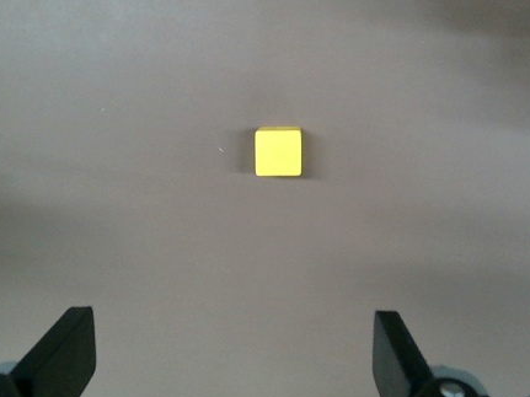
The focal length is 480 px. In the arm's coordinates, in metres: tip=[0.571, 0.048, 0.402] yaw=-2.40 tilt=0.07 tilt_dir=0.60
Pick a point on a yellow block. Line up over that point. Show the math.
Yellow block: pixel (279, 144)
Going straight down, the gripper lands at: (279, 168)
Offset right in the picture ≈ 0.001 m
Offset up in the picture ≈ 0.028 m
Picture right, in the arm's axes = (cos(yaw), sin(yaw)) = (cos(-2.40), sin(-2.40)) = (-0.737, -0.675)
Picture up, in the arm's axes = (-sin(yaw), cos(yaw)) = (0.675, -0.737)
Move = offset right × picture right + offset up × picture up = 0.001 × (-0.737, -0.675) + 0.028 × (0.675, -0.737) = (0.018, -0.021) m
New position = tip + move = (0.571, 0.048) + (0.018, -0.021) = (0.589, 0.027) m
Distance to move = √(0.018² + (-0.021)²) = 0.028 m
Lined up before moving (within 0.02 m)? 0.028 ≥ 0.02, so no
